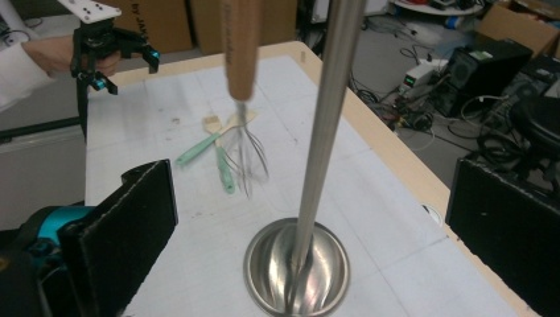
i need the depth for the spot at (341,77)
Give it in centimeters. roughly 17.3 centimeters
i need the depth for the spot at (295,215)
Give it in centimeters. roughly 45.3 centimeters
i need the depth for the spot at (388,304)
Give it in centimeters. roughly 36.9 centimeters
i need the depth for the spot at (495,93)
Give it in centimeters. roughly 157.1 centimeters
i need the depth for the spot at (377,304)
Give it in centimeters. roughly 36.8 centimeters
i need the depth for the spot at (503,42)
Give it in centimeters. roughly 153.7 centimeters
